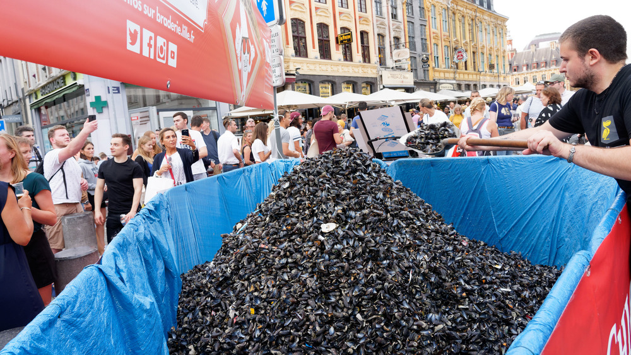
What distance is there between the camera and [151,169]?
217 inches

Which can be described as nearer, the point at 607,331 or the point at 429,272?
the point at 607,331

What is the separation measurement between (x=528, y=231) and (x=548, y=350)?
3380 mm

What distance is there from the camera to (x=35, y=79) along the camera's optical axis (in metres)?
19.8

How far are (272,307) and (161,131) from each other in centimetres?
329

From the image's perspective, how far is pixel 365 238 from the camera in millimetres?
2766

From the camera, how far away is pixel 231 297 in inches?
112

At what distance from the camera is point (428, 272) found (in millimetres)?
2717

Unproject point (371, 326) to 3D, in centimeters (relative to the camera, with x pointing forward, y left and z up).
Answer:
(238, -33, -88)

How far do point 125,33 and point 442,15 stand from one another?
130ft

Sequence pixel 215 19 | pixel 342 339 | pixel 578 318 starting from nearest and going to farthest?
pixel 578 318
pixel 342 339
pixel 215 19

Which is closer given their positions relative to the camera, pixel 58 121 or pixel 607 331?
pixel 607 331

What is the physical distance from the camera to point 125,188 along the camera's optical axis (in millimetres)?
4656

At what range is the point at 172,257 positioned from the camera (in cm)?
300

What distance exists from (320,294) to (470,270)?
1215 mm

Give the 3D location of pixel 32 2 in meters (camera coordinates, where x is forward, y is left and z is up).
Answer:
(1.36, 0.96, 0.59)

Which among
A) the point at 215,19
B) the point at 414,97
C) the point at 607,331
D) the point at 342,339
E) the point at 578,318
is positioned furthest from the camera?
the point at 414,97

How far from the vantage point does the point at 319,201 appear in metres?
3.15

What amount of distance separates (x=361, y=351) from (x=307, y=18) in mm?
23284

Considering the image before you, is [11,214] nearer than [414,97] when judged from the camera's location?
Yes

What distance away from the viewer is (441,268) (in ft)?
9.20

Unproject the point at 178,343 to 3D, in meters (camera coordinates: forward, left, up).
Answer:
(2.72, 0.93, -1.12)

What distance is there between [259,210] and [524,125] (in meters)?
6.05
